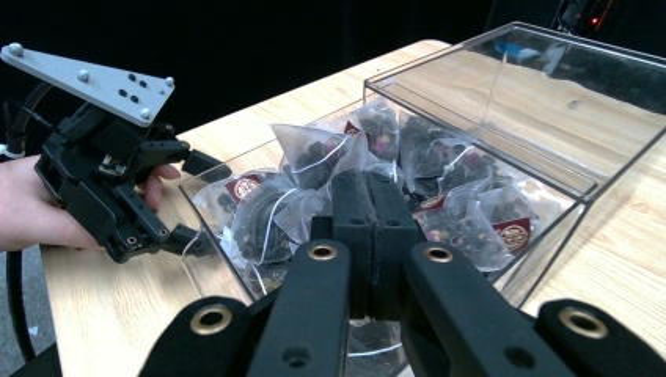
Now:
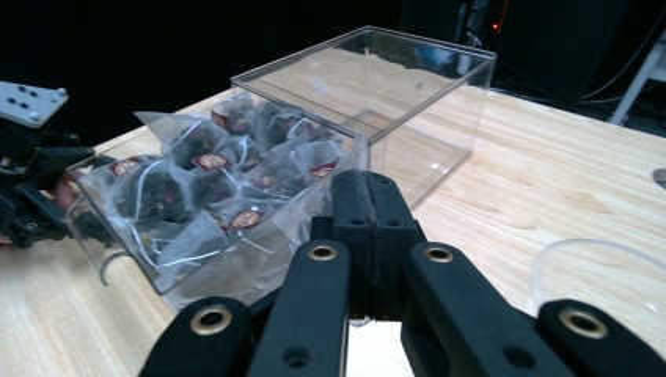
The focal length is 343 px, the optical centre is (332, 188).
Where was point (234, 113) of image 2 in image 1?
[375, 129]
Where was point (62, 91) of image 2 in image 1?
[169, 81]
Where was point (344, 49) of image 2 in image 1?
[484, 49]
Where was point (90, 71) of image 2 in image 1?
[167, 44]
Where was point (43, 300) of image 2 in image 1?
[133, 318]
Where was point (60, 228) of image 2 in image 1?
[158, 242]
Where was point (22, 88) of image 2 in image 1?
[133, 77]
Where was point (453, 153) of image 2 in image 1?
[622, 195]
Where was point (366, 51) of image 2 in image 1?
[506, 52]
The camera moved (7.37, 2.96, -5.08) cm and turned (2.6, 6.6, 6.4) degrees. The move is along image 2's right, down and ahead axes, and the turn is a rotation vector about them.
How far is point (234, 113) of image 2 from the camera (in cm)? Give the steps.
Match in image 1: (375, 129)
Lens distortion: small
Corrected for the turn = (375, 129) rotated by (-2.6, -6.6, -6.4) degrees = (329, 143)
Shift in x = 329 - 234 = 95 px
Pixels from centre = 329 - 332 = -3 px
Depth = (focal length * move right - pixels from centre * move ahead) / shift = (343 * 7.37 - (-3) * (-5.08)) / 95 = (2527.91 - 15.24) / 95 = 2512.67 / 95 = 26.4 cm
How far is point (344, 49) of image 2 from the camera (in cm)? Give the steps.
Match in image 1: (484, 49)
Lens distortion: small
Corrected for the turn = (484, 49) rotated by (-2.6, -6.6, -6.4) degrees = (422, 59)
Shift in x = 422 - 344 = 78 px
Pixels from centre = 422 - 332 = 90 px
Depth = (focal length * move right - pixels from centre * move ahead) / shift = (343 * 7.37 - 90 * (-5.08)) / 78 = (2527.91 - (-457.2)) / 78 = 2985.11 / 78 = 38.3 cm
